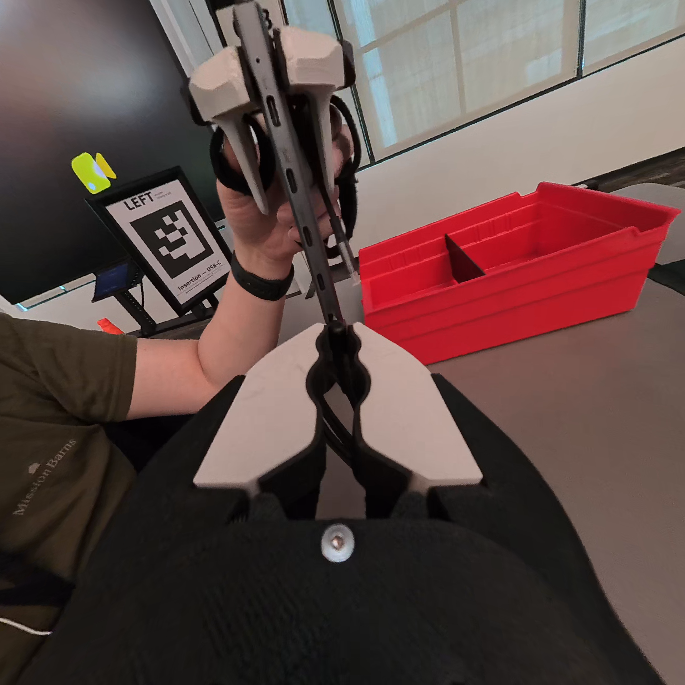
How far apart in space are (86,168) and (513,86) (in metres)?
2.798

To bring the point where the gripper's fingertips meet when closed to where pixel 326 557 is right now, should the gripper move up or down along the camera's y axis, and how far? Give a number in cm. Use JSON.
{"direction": "down", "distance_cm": 4.4}

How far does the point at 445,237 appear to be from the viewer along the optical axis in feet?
1.468

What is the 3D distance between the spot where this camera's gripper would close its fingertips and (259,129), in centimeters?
11.4

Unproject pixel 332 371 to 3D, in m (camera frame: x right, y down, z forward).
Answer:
(-0.005, 0.015, 0.144)

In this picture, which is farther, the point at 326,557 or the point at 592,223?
the point at 592,223

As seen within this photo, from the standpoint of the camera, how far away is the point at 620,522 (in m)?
0.183

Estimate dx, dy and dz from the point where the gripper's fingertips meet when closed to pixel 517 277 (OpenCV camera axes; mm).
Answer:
(168, -56, 129)

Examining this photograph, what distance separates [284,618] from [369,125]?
2924 millimetres

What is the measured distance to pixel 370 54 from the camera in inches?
82.74

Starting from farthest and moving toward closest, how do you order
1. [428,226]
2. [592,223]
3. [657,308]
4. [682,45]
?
1. [682,45]
2. [428,226]
3. [592,223]
4. [657,308]

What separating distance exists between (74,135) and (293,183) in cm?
168.8

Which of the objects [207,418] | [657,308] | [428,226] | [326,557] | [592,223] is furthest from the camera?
[428,226]

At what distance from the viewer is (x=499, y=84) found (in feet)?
7.037

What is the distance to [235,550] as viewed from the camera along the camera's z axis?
4.9 centimetres

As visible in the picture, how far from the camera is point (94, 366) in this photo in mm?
332

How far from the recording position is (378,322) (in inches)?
12.12

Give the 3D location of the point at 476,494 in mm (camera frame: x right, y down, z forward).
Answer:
(29, 33, 62)

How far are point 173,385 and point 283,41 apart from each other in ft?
1.219

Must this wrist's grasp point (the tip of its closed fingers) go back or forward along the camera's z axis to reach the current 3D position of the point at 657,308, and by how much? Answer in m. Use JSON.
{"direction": "forward", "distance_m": 0.153}

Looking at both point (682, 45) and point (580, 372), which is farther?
point (682, 45)

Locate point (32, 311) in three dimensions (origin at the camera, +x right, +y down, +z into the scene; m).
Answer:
(-3.271, -0.330, 3.034)

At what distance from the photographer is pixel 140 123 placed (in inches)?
44.19

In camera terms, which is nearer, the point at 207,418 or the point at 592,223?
the point at 207,418

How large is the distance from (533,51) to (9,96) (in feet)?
9.851

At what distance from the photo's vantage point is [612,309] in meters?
0.303

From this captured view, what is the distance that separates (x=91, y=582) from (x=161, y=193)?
0.889 m
